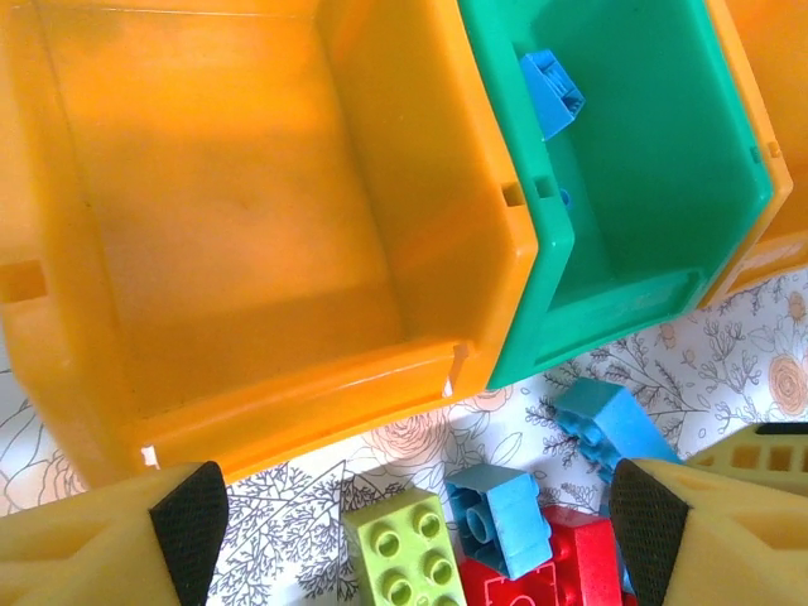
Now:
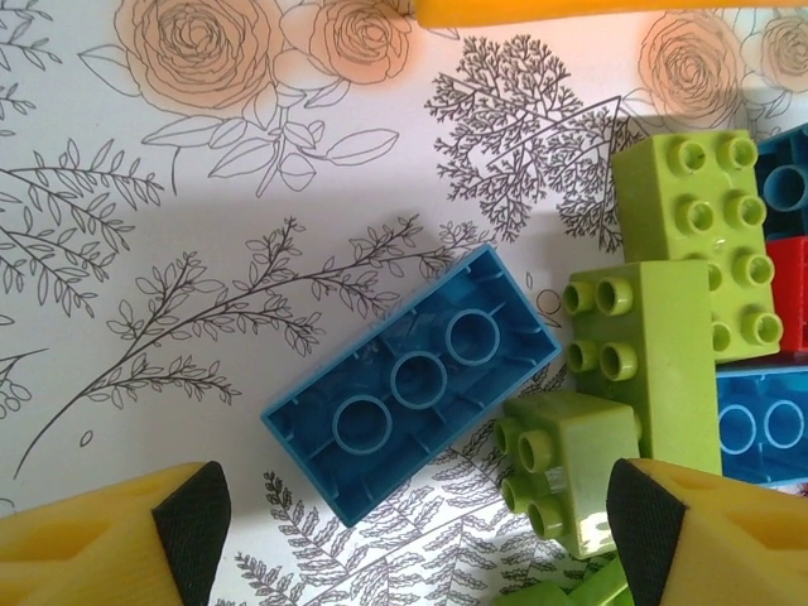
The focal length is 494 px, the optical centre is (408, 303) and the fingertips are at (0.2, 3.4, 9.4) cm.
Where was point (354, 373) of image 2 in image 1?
out of view
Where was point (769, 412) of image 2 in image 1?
out of view
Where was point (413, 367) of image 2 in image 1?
out of view
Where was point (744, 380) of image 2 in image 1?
out of view
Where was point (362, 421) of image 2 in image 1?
out of view
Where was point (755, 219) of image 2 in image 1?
[446, 578]
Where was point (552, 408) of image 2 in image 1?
out of view
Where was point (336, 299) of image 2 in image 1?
out of view
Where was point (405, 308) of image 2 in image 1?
out of view
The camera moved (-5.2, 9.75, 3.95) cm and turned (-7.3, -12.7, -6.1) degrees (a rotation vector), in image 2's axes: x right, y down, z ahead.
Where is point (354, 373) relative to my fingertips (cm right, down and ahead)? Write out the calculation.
Match in image 1: out of view, so can't triangulate
Estimated depth ~ 12.0 cm
Right of the camera = (x - centre x) * depth / focal length = (354 - 408) * 12.0 / 494 = -1.3 cm
Down from the camera = (y - centre y) * depth / focal length = (373 - 303) * 12.0 / 494 = 1.7 cm
Offset = (right, down, depth) - fingertips = (-1.3, 1.7, 12.0) - (0.2, 3.4, 9.4) = (-1.5, -1.7, 2.6) cm
Between the fingers? no
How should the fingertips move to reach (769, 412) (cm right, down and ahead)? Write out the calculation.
Match in image 1: out of view, so can't triangulate
Estimated depth ~ 13.0 cm
Right of the camera ~ 9.7 cm
Down from the camera ~ 2.9 cm
Offset = (right, down, depth) - fingertips = (9.7, 2.9, 13.0) - (0.2, 3.4, 9.4) = (9.5, -0.5, 3.6) cm
Between the fingers? no
